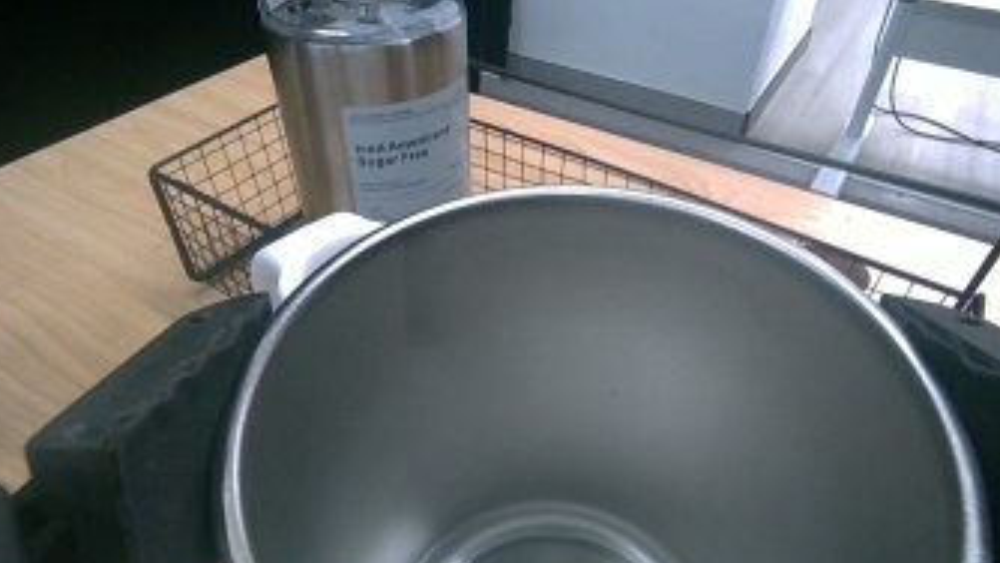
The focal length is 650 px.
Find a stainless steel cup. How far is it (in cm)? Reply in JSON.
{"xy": [366, 73], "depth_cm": 25.8}
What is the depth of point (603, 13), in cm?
188.3
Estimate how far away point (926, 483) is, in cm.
7.3
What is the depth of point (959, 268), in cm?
41.1
